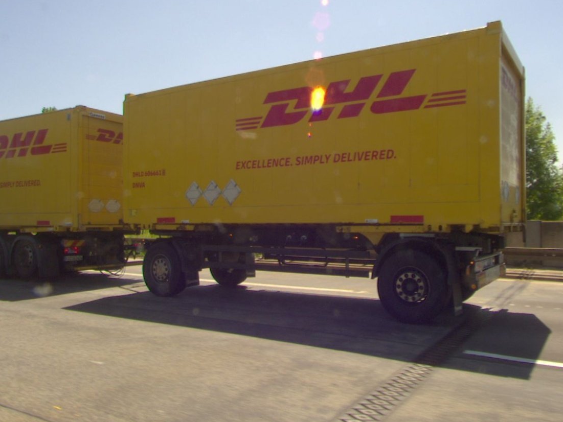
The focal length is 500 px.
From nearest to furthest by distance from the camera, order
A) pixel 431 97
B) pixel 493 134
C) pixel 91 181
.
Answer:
pixel 493 134
pixel 431 97
pixel 91 181

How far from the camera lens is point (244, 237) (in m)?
9.60

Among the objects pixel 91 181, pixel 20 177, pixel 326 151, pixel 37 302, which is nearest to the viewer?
pixel 326 151

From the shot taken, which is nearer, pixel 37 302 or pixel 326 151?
pixel 326 151

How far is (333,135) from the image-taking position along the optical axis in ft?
25.9

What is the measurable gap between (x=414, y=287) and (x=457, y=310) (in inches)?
56.5

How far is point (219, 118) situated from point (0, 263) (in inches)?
321

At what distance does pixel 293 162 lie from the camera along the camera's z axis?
8.31m

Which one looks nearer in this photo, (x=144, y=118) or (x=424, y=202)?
(x=424, y=202)

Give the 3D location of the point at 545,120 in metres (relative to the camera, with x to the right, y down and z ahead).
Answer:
(10.09, -3.31, 18.92)

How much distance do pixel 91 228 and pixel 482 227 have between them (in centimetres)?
859

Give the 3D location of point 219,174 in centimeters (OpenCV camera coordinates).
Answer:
(-113, -63, 918)

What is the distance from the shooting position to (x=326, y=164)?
314 inches

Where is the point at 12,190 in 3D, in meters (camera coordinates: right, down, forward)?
(-6.74, -0.50, 12.80)

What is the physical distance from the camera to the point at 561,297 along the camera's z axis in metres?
9.73

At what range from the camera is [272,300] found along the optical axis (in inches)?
374

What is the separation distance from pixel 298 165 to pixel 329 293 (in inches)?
129

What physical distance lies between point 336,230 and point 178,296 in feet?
11.6

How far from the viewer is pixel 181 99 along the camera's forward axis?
9743mm

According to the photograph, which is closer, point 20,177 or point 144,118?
point 144,118

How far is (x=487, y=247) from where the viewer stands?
7.18 m

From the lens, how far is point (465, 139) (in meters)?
6.82

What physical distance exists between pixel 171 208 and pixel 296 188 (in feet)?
9.35
